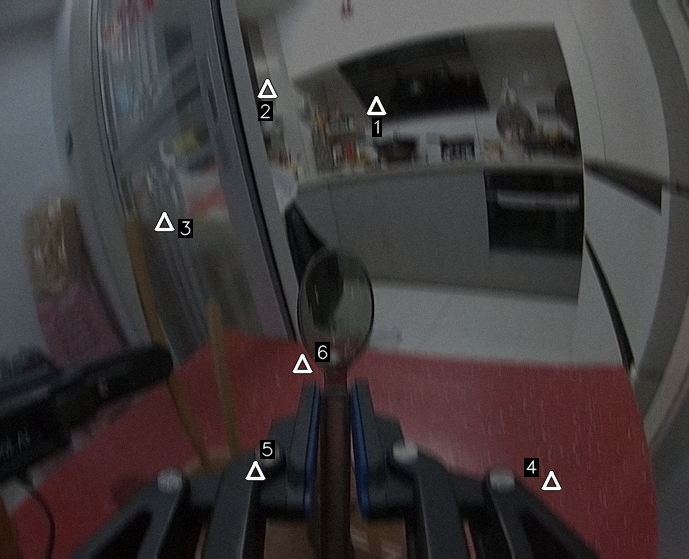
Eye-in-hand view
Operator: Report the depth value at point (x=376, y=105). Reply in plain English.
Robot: Point (x=376, y=105) sits about 2179mm away.
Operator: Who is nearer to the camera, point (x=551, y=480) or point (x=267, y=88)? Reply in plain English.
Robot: Looks like point (x=551, y=480).
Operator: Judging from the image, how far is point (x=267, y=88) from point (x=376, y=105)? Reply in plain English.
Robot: Best guess: 873mm.
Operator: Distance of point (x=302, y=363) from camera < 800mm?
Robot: Yes.
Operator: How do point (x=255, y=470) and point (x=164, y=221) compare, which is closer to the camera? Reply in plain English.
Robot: Point (x=255, y=470) sits closer.
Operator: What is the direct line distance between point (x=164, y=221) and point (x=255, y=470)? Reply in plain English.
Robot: Estimated: 842mm.
